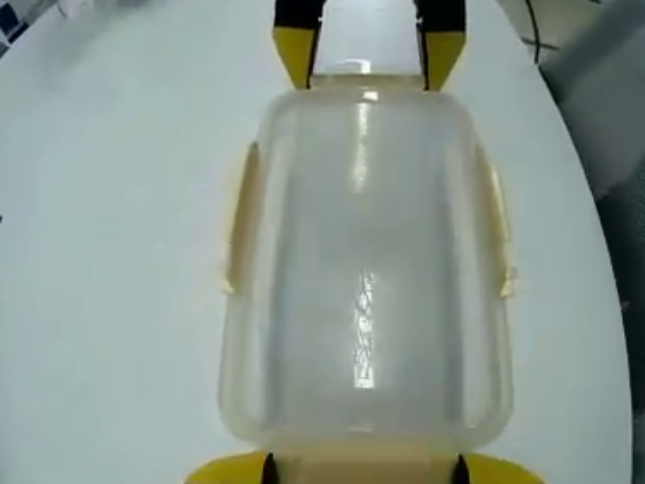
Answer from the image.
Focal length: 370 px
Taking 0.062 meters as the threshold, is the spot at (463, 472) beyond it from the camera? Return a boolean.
true
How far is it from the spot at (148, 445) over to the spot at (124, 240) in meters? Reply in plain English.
About 0.150 meters, straight-line.
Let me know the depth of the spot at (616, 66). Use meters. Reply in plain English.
0.242 meters.
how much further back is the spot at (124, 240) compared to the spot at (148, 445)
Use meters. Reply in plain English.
It's 0.070 meters deeper.
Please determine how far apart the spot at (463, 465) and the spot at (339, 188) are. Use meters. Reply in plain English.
Around 0.150 meters, point to point.
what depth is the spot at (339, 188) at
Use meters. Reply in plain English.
The depth is 0.198 meters.
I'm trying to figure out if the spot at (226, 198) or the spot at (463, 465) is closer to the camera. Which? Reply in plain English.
That's the spot at (463, 465).
